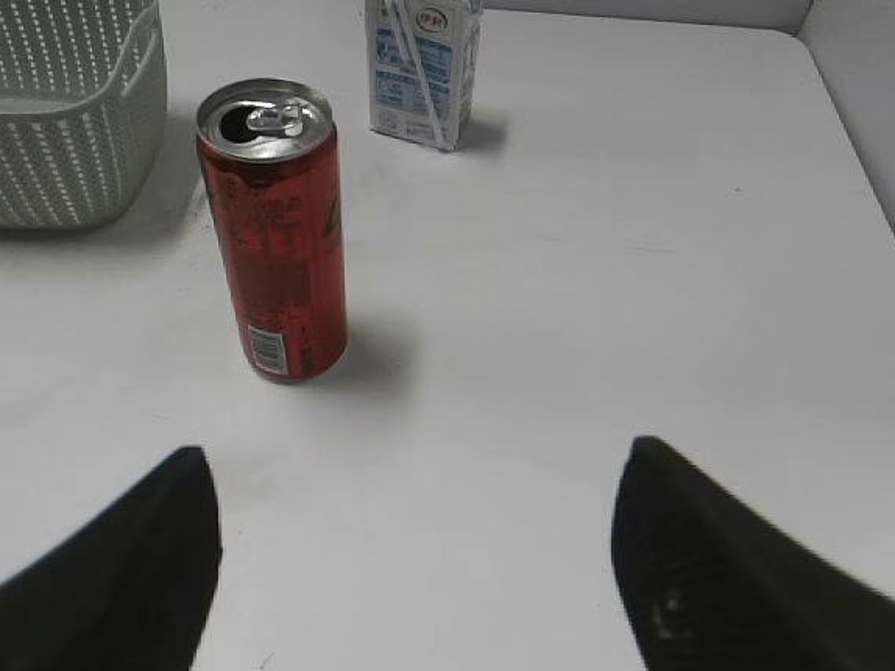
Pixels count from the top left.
The can at pixel column 267, row 139 - right of the hand or not?
no
how much further forward from the gripper tips to the can at pixel column 267, row 139
Tell me briefly.
Roughly 196 millimeters.
How far up or down in the gripper frame must the TCP shift to be aligned with the can at pixel column 267, row 139? Tell me briefly.
25 millimeters up relative to the gripper axis.
